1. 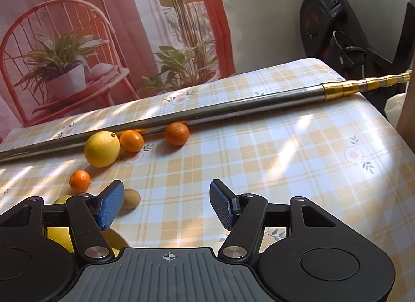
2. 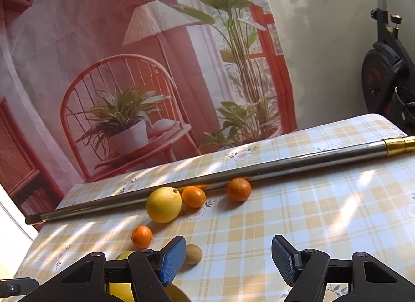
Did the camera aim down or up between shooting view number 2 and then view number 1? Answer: down
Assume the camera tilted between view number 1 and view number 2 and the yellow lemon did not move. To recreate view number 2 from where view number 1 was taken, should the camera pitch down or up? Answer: up
